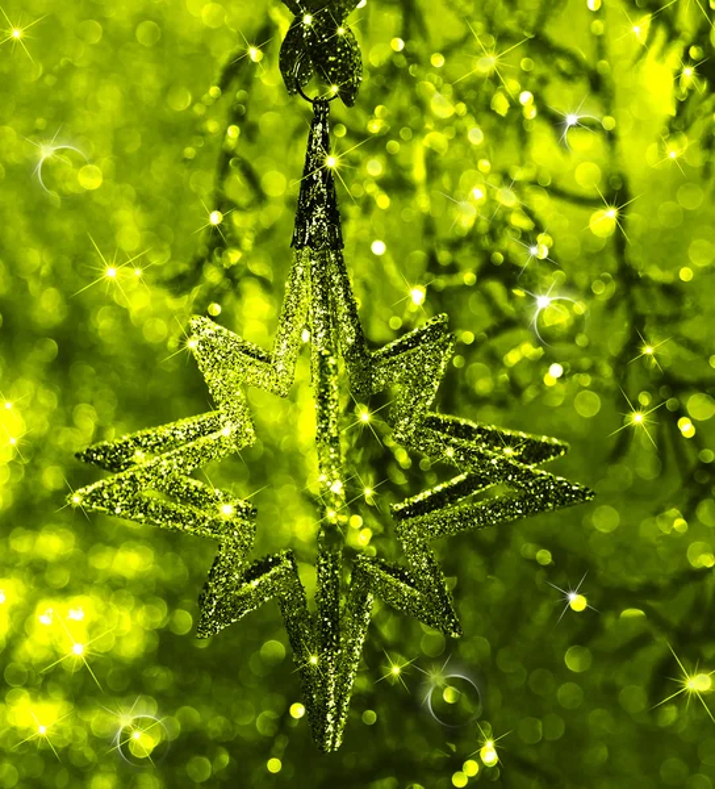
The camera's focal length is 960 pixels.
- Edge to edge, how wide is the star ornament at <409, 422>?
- 3.9 inches
